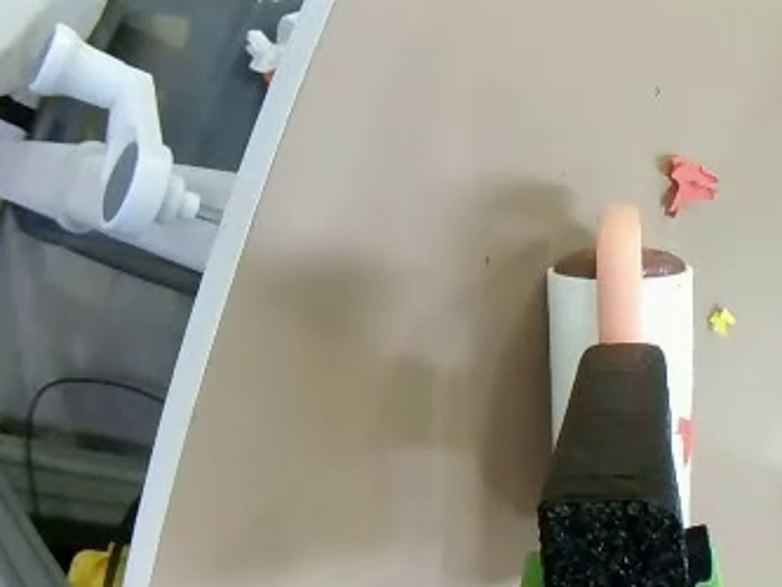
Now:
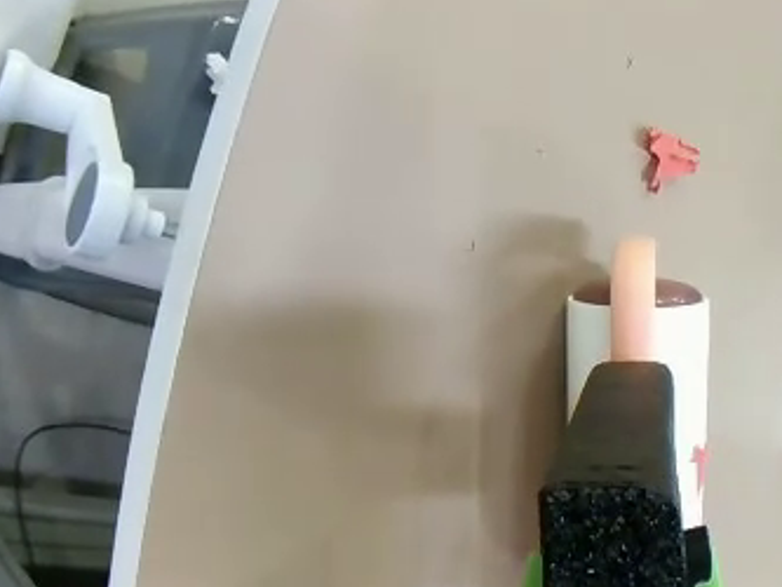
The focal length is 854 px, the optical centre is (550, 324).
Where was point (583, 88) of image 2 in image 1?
[611, 113]
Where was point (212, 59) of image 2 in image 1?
[253, 37]
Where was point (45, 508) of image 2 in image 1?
[54, 459]
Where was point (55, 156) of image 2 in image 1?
[92, 123]
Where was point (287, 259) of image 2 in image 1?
[317, 265]
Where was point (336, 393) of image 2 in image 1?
[354, 392]
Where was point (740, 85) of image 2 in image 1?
[766, 115]
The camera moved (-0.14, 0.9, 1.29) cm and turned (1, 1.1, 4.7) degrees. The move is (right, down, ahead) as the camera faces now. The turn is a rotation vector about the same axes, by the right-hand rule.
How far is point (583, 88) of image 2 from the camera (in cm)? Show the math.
In image 1: (611, 113)
Lens distortion: small
With the camera's turn undone = (611, 113) rotated by (-1, -1.1, -4.7) degrees = (578, 125)
Disparity in y = 125 - 88 = 37 px
Pixels from centre = 125 - 324 = -199 px
Depth = (focal length · move down - pixels from centre · move ahead) / disparity = (854 · 0.9 - (-199) · 1.29) / 37 = (768.6 - (-256.71)) / 37 = 1025.31 / 37 = 27.7 cm
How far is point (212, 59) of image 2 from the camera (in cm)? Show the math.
In image 1: (253, 37)
Lens distortion: too large to triangulate
Depth ≈ 61.9 cm
